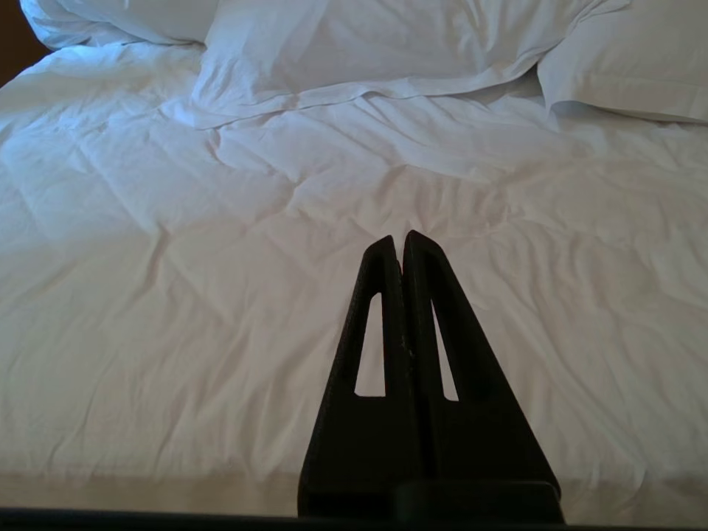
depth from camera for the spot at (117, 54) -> Maybe 1079 millimetres.
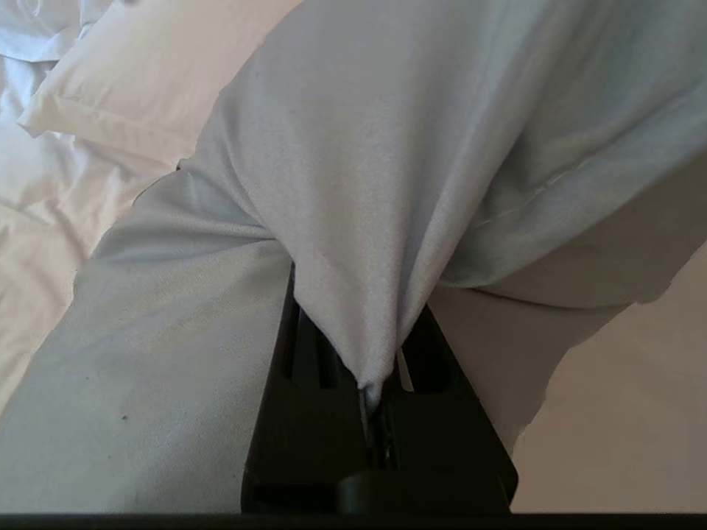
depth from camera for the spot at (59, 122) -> Maybe 561 millimetres.
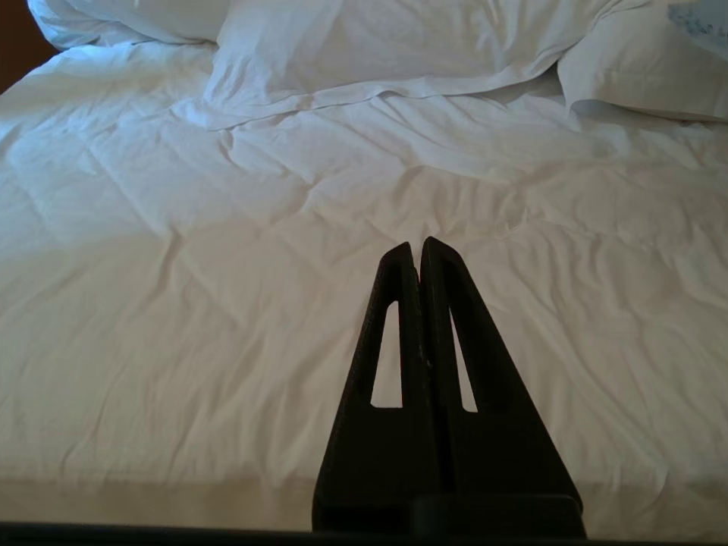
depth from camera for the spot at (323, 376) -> Maybe 459 millimetres.
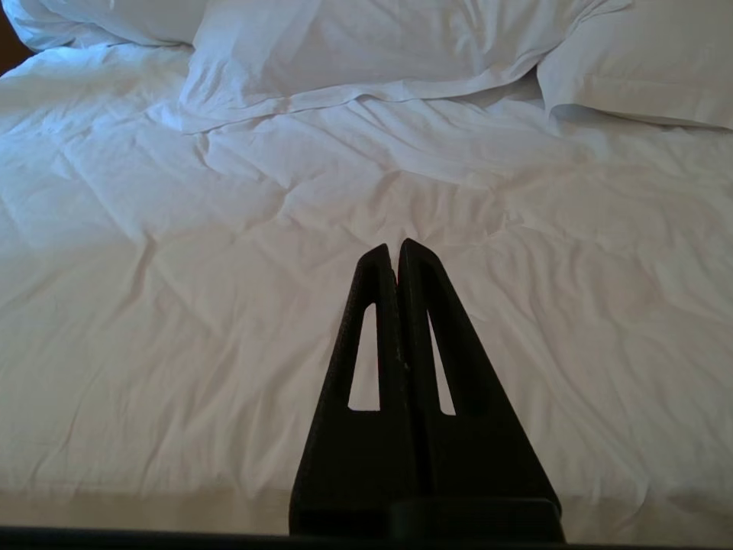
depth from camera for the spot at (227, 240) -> Maybe 607 millimetres.
